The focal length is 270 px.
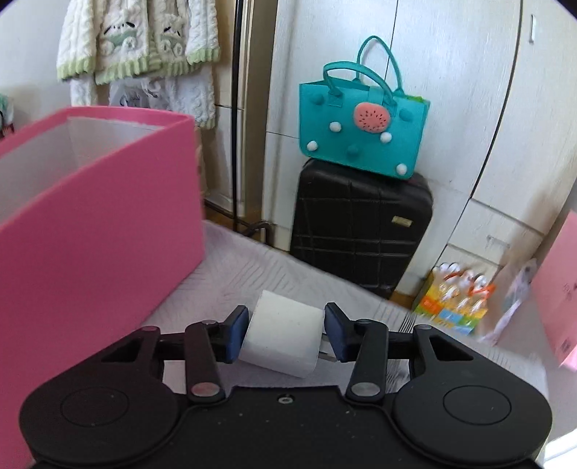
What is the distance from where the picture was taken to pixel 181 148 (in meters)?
0.134

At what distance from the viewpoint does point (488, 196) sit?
68.1 centimetres

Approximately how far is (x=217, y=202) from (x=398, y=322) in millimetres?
1241

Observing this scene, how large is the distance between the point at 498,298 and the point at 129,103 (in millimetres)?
1863

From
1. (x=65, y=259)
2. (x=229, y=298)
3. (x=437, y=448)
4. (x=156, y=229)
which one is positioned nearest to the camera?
(x=437, y=448)

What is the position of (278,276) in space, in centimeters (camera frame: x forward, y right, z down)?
(19.5, -0.7, 3.0)

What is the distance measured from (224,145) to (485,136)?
3.358 feet

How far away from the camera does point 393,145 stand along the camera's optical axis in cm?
58.4

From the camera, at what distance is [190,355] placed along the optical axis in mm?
69

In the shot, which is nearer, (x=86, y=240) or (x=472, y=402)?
(x=472, y=402)

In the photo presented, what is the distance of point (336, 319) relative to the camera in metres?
0.110

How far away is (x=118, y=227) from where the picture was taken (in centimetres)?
11.2

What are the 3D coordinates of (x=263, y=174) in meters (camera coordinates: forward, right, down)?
(1.049, -0.100, -0.237)

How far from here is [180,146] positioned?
133 millimetres

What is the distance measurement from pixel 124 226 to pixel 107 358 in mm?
72

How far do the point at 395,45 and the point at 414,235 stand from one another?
53.4 centimetres

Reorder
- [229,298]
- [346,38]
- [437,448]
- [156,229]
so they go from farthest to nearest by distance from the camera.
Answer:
[346,38] → [229,298] → [156,229] → [437,448]

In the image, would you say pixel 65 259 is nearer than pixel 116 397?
No

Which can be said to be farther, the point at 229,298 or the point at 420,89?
the point at 420,89

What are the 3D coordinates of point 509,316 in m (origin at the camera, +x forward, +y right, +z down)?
(0.651, 0.743, 0.259)

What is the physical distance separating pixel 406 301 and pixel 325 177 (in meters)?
0.665

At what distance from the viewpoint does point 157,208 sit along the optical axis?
134 mm

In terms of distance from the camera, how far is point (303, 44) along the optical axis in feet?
2.214
